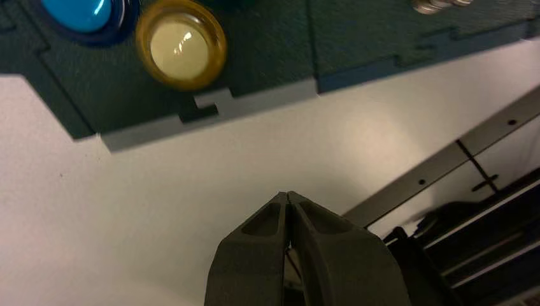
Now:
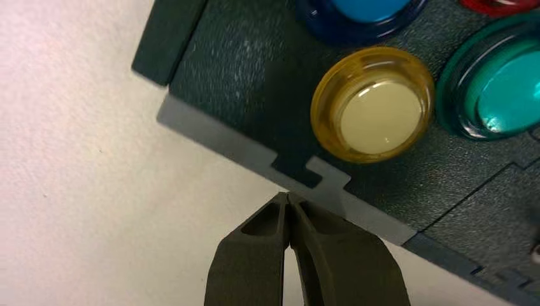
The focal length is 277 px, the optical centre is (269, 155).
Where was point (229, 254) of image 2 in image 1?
on the gripper
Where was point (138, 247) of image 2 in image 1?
out of view
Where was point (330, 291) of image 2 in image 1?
on the gripper
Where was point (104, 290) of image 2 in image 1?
out of view
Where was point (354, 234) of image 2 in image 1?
on the gripper
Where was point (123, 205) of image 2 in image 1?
out of view
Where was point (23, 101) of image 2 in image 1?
out of view
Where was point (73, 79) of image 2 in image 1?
out of view
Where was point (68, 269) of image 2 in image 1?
out of view
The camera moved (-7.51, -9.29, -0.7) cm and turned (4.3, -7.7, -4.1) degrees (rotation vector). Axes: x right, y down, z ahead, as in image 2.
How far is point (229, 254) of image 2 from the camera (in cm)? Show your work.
Same point in image 1: it moves with the camera, so can't triangulate
Depth by eye: about 7.7 cm
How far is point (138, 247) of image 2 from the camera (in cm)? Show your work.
Same point in image 1: out of view, so can't triangulate
Depth by eye: about 23.9 cm
